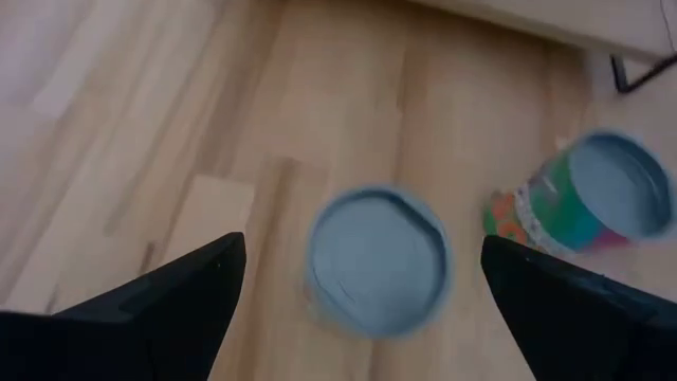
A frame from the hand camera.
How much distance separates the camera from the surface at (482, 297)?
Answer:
23.1 cm.
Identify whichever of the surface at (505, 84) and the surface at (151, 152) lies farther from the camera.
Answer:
The surface at (505, 84).
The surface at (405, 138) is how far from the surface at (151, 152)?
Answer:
18.2 cm.
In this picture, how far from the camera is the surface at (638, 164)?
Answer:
19.5 cm.
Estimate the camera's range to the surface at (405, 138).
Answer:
26.8 cm.
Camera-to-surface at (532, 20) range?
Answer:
28.1 cm.
